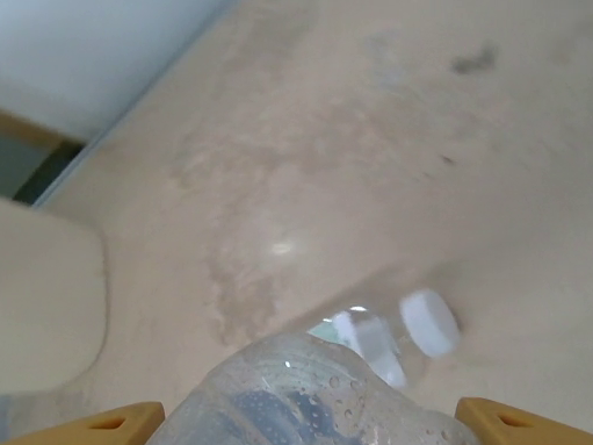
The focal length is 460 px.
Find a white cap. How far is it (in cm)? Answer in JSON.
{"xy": [428, 318], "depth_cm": 26.7}
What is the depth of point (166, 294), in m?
0.502
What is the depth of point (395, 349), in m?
0.310
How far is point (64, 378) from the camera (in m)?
0.572
